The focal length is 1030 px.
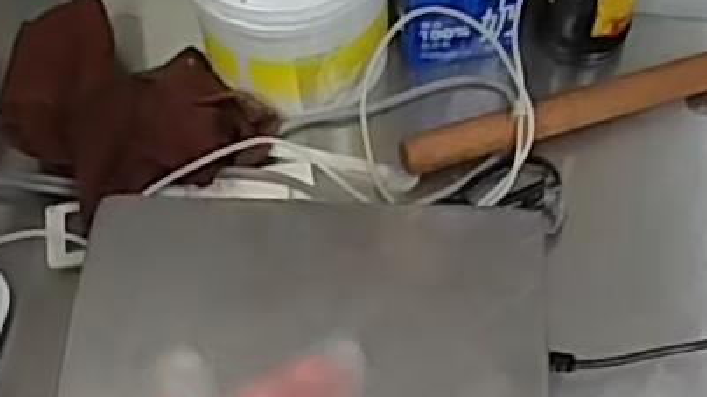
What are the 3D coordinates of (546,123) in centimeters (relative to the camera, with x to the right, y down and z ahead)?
(15.1, -5.9, 79.9)

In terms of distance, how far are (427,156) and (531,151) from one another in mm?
83

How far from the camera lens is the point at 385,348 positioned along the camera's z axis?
2.003ft

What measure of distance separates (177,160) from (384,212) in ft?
0.60

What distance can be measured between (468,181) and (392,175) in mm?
58

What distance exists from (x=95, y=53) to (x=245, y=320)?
0.29 metres

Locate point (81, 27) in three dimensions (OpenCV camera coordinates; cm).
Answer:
(-21.3, -13.5, 81.3)

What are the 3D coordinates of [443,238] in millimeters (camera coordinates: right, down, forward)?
(56, 24, 639)

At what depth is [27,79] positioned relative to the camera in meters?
0.78

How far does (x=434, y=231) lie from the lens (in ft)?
2.11

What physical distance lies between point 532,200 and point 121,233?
0.988 ft

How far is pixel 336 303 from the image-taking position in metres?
0.63

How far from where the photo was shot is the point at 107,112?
771mm

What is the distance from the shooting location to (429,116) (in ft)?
3.19

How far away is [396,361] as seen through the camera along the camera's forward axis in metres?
0.60

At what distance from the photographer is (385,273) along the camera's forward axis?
637mm

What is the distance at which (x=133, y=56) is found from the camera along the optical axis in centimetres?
89.2
